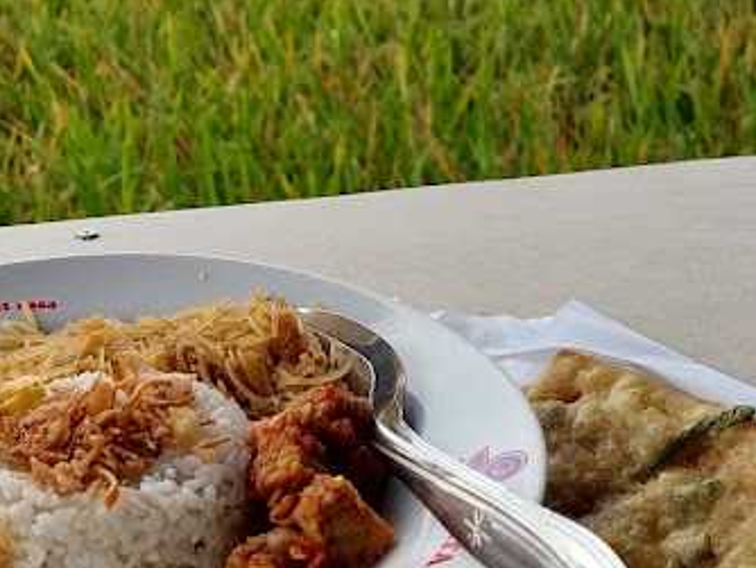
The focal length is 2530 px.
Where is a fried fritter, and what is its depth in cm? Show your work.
Location: (612, 426)
Edge pixels: (544, 437), (748, 408)
Size in the image = √((748 - 544)² + (437 - 408)²) = 206 px
Actual size ≈ 6.1 cm
Distance from the camera = focal length · actual size / size in the image = 2530 · 6.1 / 206 = 74.9 cm
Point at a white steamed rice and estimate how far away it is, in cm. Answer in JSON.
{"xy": [102, 541], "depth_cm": 66.2}
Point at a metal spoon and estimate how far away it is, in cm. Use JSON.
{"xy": [478, 498], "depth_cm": 64.5}
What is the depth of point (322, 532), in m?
0.65
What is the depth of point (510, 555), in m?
0.63
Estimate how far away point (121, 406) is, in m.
0.69
